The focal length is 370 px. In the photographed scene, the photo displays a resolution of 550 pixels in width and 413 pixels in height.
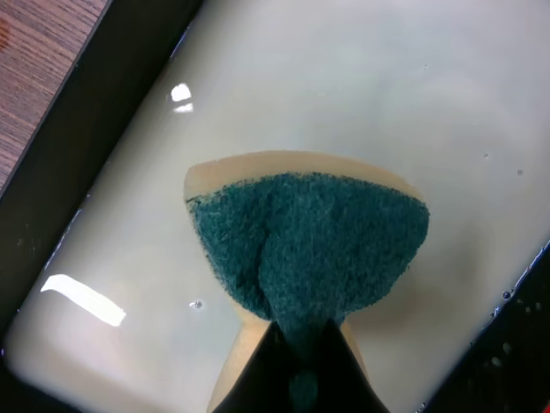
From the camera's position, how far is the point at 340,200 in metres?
0.09

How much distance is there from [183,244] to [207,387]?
0.07 m

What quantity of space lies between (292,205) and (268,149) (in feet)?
0.21

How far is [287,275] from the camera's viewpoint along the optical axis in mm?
87

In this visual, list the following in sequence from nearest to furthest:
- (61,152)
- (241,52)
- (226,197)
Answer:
(226,197) → (61,152) → (241,52)

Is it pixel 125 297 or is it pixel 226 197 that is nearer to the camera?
pixel 226 197

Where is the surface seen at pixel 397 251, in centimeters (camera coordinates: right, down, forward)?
(3.2, 1.2, 9.6)

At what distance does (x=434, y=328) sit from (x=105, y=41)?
163 mm

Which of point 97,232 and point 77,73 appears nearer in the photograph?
point 77,73

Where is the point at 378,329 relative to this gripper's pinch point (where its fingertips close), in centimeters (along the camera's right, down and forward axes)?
(3.9, 2.0, 6.5)

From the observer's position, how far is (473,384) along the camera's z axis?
0.15 m

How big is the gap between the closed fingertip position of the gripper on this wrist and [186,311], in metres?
0.08

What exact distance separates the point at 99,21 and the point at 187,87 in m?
0.04

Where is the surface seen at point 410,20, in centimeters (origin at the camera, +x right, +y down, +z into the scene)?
(5.3, -7.2, 14.0)

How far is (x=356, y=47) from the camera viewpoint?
0.14 m

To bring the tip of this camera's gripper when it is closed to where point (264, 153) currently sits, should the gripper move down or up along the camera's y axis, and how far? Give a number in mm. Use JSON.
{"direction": "up", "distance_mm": 55}

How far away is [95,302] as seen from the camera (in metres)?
0.16

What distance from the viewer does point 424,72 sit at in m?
0.14

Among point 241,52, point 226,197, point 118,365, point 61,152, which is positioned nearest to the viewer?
point 226,197

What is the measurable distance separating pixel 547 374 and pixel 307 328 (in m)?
0.11

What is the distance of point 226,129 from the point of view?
0.15 m

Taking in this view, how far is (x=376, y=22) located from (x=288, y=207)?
0.310 ft

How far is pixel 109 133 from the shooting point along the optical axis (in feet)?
0.46

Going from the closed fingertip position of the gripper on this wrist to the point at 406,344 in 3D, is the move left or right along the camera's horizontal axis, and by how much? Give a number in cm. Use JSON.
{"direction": "right", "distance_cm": 5.1}

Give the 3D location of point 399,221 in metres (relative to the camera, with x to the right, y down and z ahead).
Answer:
(0.033, 0.004, 0.095)

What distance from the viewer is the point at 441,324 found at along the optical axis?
0.16m
